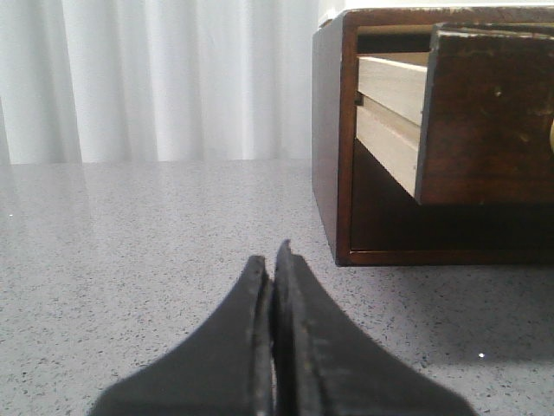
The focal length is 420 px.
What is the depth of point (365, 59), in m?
0.304
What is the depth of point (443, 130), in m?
0.189
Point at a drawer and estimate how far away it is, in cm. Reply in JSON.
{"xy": [454, 117], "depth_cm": 18.7}
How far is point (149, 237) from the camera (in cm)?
44.7
